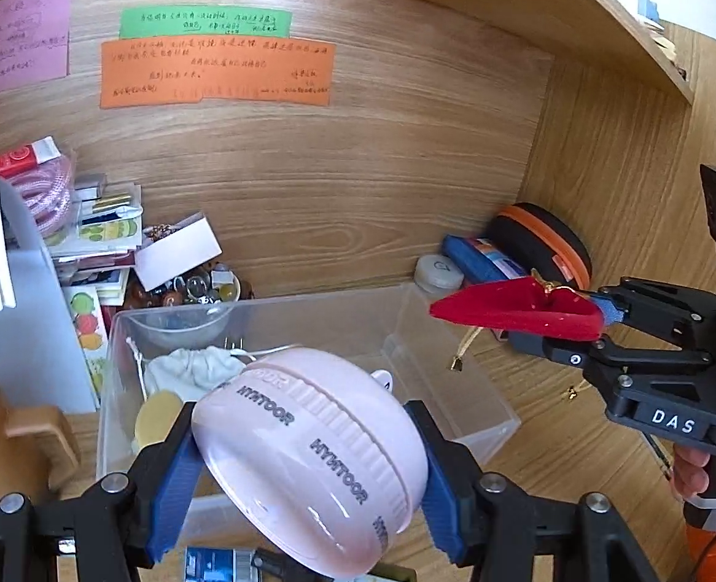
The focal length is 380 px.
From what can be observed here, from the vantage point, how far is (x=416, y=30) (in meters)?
0.323

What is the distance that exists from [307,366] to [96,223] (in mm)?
234

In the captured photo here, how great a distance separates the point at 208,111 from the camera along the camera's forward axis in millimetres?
289

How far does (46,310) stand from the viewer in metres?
0.188

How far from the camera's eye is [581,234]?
0.436 metres

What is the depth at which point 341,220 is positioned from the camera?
1.382ft

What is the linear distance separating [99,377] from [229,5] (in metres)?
0.330

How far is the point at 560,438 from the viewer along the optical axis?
1.054ft

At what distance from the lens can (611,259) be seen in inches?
15.75

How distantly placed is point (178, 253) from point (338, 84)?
22.0 cm

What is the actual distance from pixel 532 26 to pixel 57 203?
0.443m

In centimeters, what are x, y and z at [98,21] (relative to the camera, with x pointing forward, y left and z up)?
(19.1, 19.6, 22.6)

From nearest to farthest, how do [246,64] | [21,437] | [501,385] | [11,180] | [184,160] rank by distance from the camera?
[21,437] → [11,180] → [246,64] → [184,160] → [501,385]

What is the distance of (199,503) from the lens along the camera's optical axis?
0.486ft

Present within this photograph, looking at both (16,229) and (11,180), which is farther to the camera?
(11,180)

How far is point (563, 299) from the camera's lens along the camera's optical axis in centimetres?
17.4

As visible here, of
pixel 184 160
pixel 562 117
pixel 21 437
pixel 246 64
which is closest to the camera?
pixel 21 437

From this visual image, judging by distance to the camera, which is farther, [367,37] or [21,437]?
[367,37]

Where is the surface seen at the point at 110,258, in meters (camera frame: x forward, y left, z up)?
(0.219, 0.169, 0.025)

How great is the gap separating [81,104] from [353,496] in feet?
1.121

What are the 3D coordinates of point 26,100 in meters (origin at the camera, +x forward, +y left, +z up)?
(0.192, 0.267, 0.169)

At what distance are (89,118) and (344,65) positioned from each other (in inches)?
9.38

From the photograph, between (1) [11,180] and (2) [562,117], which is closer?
(1) [11,180]
